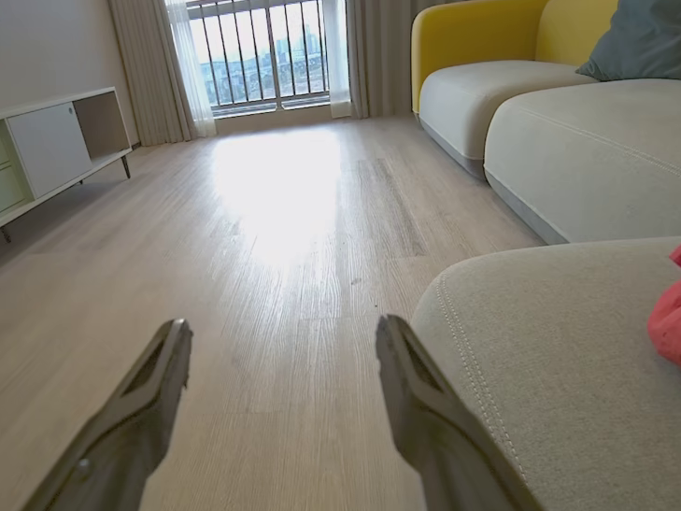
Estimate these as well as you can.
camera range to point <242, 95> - 3.5 m
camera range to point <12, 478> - 0.7 m
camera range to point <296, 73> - 3.5 m
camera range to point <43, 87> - 2.2 m
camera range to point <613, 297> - 0.4 m
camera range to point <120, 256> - 1.5 m
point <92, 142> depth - 2.1 m
